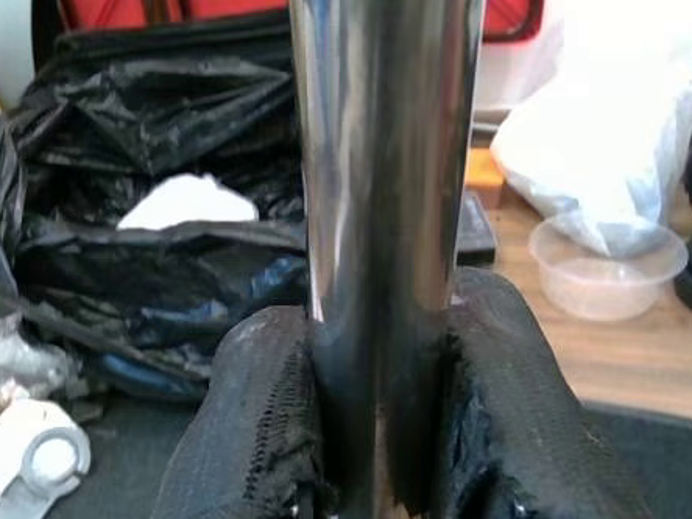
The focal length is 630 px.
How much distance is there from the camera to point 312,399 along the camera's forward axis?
7.6cm

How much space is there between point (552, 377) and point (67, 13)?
50.98 inches

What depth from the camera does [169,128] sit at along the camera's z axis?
2.660 ft

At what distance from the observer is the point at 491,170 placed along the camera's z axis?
3.254ft

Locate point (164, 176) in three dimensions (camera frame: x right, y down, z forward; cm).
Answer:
(-23.7, -10.7, 81.8)

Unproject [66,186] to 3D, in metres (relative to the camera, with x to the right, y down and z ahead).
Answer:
(-0.352, -0.092, 0.776)

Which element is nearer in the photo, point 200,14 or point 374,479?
point 374,479

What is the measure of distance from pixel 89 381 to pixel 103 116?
37.2 centimetres

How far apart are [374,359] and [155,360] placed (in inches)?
22.60

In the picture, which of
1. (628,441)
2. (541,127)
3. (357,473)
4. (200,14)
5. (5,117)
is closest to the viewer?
(357,473)

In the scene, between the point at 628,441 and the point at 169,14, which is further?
the point at 169,14

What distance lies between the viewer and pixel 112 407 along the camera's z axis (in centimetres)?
64.7

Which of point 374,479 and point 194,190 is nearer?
point 374,479

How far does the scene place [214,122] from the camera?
0.766 meters

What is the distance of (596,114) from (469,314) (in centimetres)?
86.5

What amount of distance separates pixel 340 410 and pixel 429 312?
0.017m

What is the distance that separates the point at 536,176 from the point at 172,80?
50.9 cm

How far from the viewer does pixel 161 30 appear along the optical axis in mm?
832

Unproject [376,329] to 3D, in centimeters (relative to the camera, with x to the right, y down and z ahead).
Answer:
(0.3, 0.8, 7.0)

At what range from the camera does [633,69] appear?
0.834 metres

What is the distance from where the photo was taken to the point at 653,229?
0.823 meters

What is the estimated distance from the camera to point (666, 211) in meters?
0.860

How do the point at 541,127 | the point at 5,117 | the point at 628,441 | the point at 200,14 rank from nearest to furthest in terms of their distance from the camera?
the point at 628,441 → the point at 5,117 → the point at 541,127 → the point at 200,14
